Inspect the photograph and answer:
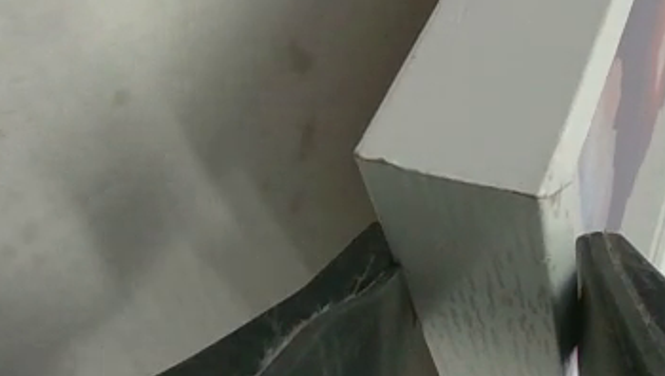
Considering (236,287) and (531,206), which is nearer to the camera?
(531,206)

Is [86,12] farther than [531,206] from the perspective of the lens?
Yes

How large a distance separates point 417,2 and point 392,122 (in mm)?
103

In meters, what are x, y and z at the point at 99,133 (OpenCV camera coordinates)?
(-0.034, -0.009, 0.135)

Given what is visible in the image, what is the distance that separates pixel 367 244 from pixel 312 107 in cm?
5.7

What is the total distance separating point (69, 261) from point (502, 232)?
67mm

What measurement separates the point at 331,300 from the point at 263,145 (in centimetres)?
6.8

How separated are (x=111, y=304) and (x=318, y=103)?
0.200 feet

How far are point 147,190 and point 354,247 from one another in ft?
0.129

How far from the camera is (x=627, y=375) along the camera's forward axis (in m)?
0.087

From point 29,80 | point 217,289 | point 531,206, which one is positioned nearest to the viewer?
point 531,206

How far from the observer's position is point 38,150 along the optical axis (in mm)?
127

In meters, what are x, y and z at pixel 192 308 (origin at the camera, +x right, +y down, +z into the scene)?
(-0.024, 0.021, 0.157)

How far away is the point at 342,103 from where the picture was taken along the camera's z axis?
18.6cm

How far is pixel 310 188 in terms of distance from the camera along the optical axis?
181mm

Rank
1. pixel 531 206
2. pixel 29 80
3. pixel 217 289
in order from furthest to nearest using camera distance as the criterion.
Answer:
pixel 217 289 → pixel 29 80 → pixel 531 206

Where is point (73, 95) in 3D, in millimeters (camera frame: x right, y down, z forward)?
(-37, -14, 130)

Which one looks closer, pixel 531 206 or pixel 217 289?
pixel 531 206

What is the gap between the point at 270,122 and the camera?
167 mm

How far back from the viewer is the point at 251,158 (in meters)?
0.165

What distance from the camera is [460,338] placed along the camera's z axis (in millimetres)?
136

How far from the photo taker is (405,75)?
4.55 inches

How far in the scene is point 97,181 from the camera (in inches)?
5.37
